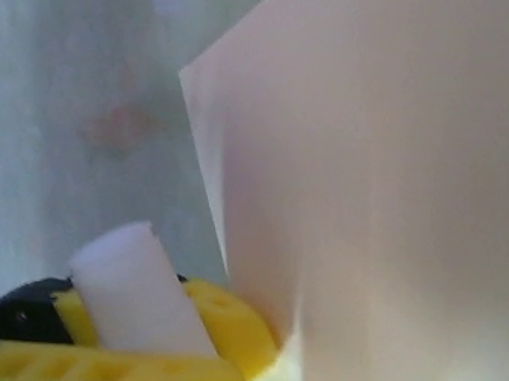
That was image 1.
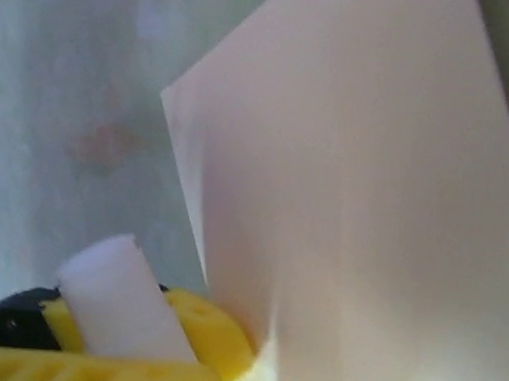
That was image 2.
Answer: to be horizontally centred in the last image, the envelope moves left.
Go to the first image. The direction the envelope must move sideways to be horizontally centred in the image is left.
